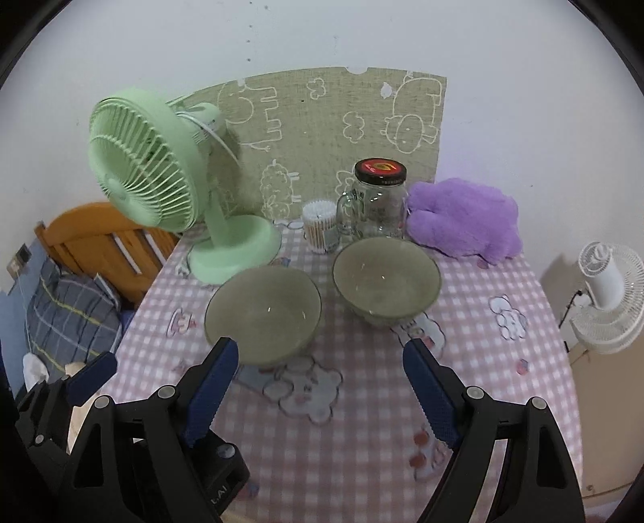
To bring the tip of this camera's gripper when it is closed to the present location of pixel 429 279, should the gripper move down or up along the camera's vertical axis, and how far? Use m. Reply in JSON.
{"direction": "up", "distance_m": 0.033}

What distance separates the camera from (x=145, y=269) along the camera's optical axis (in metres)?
0.62

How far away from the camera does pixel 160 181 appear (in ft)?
0.65

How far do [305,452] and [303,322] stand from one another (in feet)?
0.47

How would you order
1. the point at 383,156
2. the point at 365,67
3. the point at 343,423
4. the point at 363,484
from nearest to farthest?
the point at 363,484, the point at 343,423, the point at 365,67, the point at 383,156

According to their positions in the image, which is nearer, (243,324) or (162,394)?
(162,394)

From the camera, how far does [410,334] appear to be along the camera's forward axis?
29.0 cm

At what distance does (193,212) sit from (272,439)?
263 mm

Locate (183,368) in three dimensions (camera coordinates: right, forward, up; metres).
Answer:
(-0.179, 0.275, -0.122)

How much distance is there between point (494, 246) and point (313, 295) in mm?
310

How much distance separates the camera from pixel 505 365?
0.781ft

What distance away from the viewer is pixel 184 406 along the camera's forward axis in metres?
0.07

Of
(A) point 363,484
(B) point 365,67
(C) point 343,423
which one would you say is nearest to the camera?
(A) point 363,484

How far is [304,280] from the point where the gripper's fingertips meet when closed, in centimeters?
15.0

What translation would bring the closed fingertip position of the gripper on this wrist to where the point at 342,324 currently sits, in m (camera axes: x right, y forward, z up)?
(0.027, 0.180, -0.025)

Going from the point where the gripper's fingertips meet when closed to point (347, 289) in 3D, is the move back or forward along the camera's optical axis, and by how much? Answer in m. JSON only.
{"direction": "forward", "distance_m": 0.153}

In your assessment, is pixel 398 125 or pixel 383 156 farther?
pixel 383 156

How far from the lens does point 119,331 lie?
2.060 ft

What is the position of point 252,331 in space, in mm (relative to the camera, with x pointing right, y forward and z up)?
(-79, 278, -65)

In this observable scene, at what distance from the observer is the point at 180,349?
0.29 metres

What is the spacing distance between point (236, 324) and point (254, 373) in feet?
0.20

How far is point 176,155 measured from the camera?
0.603 ft

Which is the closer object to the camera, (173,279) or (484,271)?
(484,271)

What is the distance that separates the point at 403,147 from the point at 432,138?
0.05m

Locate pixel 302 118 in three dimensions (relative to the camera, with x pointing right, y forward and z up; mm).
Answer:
(-28, 336, 250)

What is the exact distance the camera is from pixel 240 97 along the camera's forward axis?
1.017ft

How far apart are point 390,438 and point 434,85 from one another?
1.543 ft
